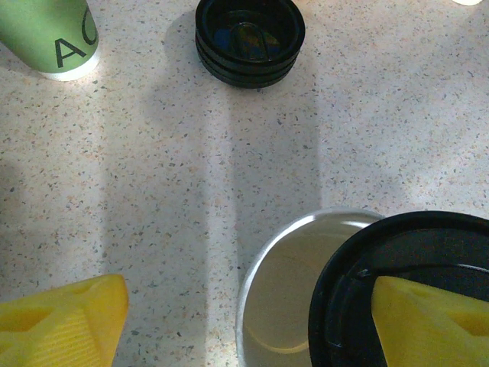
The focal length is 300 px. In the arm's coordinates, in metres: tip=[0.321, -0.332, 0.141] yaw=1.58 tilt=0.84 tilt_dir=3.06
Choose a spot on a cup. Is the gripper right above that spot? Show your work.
Cup: pixel (51, 34)
Spot straight below the gripper: (232, 294)
Gap right in the picture ≈ -0.134 m
Gap up in the picture ≈ 0.171 m
Picture right, in the arm's axes = (cos(yaw), sin(yaw)) = (cos(1.58), sin(1.58)) = (-0.009, 1.000)
Picture up, in the arm's axes = (-sin(yaw), cos(yaw)) = (-1.000, -0.009)
Move = gap right * picture right + gap up * picture up = -0.134 * (-0.009, 1.000) + 0.171 * (-1.000, -0.009) = (-0.170, -0.136) m
Target = tip + move = (0.321, -0.332) + (-0.170, -0.136) = (0.151, -0.468) m
Length of the move = sqrt((-0.170)^2 + (-0.136)^2) = 0.218 m
Lined up (within 0.02 m)? 0.218 >= 0.02, so no
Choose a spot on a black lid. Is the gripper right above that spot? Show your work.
Black lid: pixel (248, 40)
Spot straight below the gripper: (232, 294)
Gap right in the picture ≈ 0.009 m
Gap up in the picture ≈ 0.203 m
Picture right, in the arm's axes = (cos(yaw), sin(yaw)) = (cos(1.58), sin(1.58)) = (-0.009, 1.000)
Picture up, in the arm's axes = (-sin(yaw), cos(yaw)) = (-1.000, -0.009)
Move = gap right * picture right + gap up * picture up = 0.009 * (-0.009, 1.000) + 0.203 * (-1.000, -0.009) = (-0.203, 0.007) m
Target = tip + move = (0.321, -0.332) + (-0.203, 0.007) = (0.118, -0.325) m
Length of the move = sqrt((-0.203)^2 + 0.007^2) = 0.203 m
Lined up (within 0.02 m)? 0.203 >= 0.02, so no
